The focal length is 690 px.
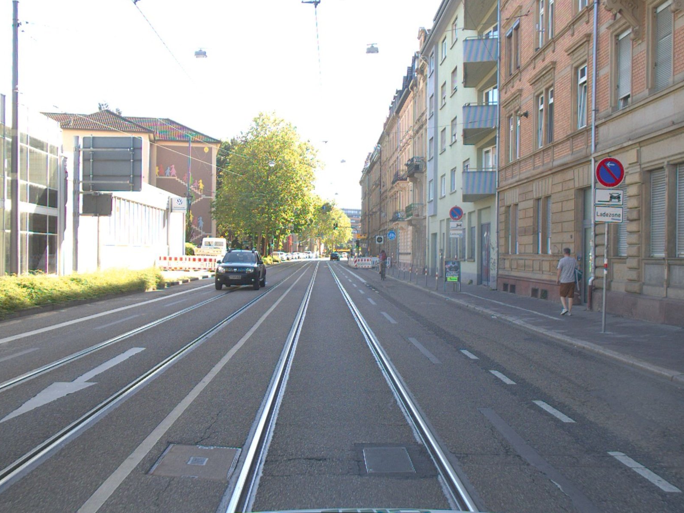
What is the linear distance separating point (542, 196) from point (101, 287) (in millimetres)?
15307

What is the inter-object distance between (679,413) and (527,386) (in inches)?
68.4

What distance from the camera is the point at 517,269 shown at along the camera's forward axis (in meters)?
27.0

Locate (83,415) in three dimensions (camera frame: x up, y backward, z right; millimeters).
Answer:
(-1373, -6267, -2348)

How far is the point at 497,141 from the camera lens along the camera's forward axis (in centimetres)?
2967

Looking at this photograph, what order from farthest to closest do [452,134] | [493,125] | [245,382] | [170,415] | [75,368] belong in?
1. [452,134]
2. [493,125]
3. [75,368]
4. [245,382]
5. [170,415]

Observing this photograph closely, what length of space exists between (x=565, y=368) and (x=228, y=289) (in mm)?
19905

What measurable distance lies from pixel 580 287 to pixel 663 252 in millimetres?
2354

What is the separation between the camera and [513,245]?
27724 millimetres

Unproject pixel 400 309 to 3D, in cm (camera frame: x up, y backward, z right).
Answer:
(-144, -1978, 168)

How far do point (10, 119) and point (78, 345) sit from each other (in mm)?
19631

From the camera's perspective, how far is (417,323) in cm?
1562

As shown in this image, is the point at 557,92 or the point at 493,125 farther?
the point at 493,125

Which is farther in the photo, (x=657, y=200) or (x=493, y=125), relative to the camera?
(x=493, y=125)

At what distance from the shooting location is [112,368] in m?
8.75

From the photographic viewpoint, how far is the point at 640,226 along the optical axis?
54.5 feet

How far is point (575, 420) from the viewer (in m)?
6.64

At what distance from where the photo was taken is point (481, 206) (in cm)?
3309

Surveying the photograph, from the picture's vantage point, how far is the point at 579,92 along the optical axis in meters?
21.1

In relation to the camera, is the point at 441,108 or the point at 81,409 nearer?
the point at 81,409

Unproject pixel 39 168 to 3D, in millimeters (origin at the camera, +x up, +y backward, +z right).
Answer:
(3935, -32298, -14211)

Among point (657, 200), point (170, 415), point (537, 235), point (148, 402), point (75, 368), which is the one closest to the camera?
point (170, 415)

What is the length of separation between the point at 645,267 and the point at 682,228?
1589 mm
